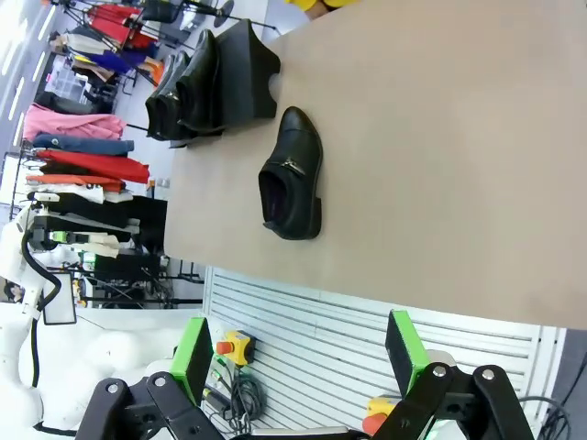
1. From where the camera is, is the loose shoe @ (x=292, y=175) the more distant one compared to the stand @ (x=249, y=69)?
No
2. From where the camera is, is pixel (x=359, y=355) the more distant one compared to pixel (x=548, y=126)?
Yes
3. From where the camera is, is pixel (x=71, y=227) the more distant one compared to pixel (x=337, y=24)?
Yes
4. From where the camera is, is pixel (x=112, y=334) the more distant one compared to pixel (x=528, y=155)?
Yes
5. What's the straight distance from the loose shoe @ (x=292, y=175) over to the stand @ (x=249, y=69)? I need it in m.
Roughly 0.304 m
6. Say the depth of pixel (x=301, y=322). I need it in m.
Roughly 0.798 m
